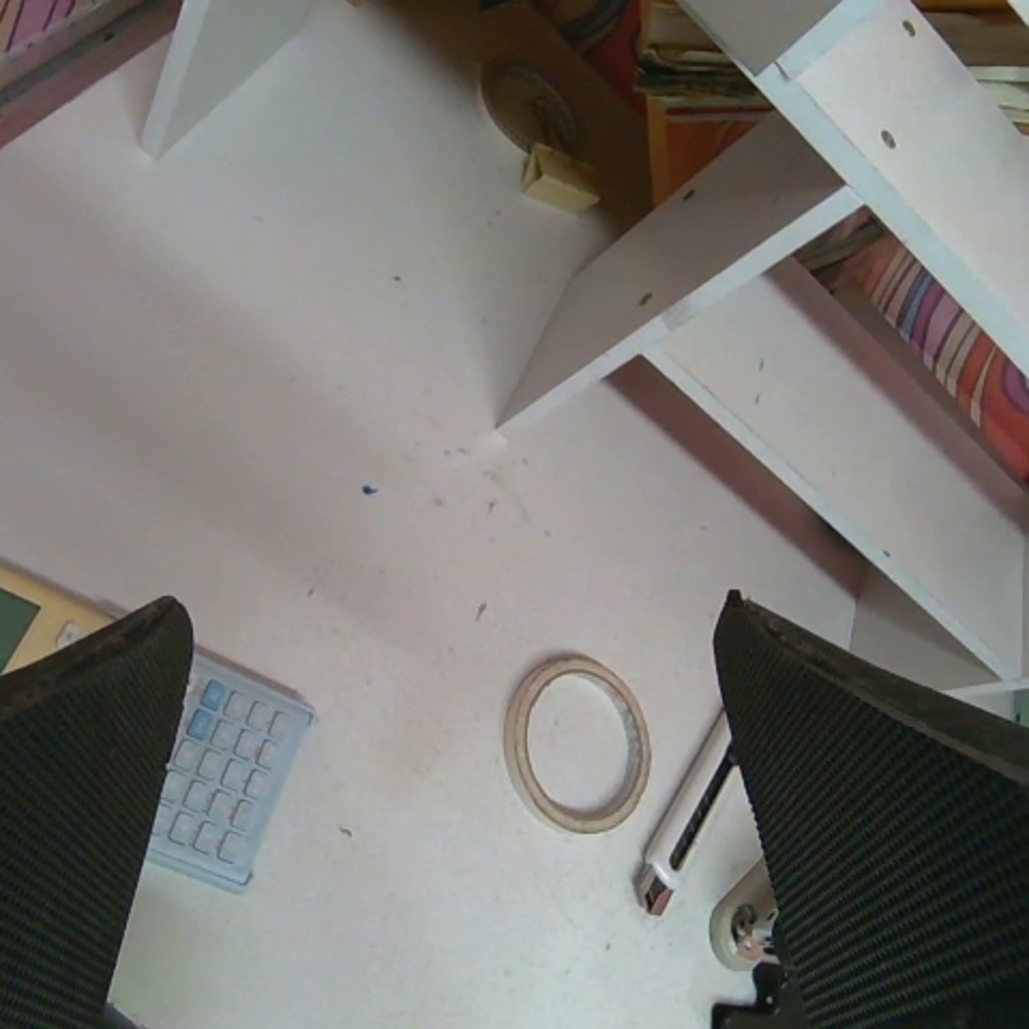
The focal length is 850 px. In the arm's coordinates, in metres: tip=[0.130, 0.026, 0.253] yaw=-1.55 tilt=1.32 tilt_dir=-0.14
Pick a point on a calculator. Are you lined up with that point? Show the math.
Calculator: pixel (230, 768)
Going straight down, the gripper lands at: (140, 756)
Error right in the picture: about 0.035 m
Error up in the picture: about -0.004 m
Picture right, in the arm's axes = (cos(yaw), sin(yaw)) = (cos(-1.55), sin(-1.55)) = (0.021, -1.000)
Picture up, in the arm's axes = (-sin(yaw), cos(yaw)) = (1.000, 0.021)
Move = error right * picture right + error up * picture up = 0.035 * (0.021, -1.000) + (-0.004) * (1.000, 0.021) = (-0.003, -0.035) m
Goal = tip + move = (0.130, 0.026) + (-0.003, -0.035) = (0.127, -0.009) m
Distance to move = sqrt((-0.003)^2 + (-0.035)^2) = 0.035 m
Lined up (within 0.02 m)? 0.035 >= 0.02, so no
